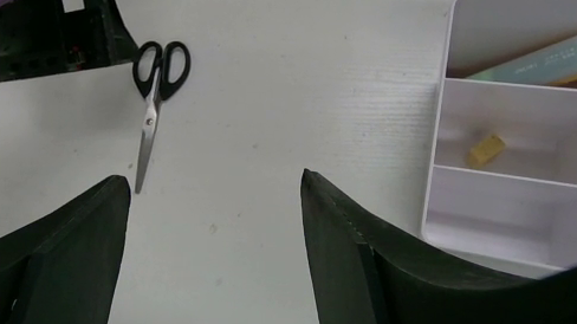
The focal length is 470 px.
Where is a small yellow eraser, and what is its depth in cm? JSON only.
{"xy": [492, 146], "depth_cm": 34.1}
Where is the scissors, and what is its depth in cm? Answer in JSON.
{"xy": [155, 89], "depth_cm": 47.5}
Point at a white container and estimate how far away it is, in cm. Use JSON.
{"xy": [529, 211], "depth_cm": 33.8}
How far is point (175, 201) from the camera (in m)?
0.440
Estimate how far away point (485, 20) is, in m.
0.288
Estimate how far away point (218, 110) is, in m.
0.452
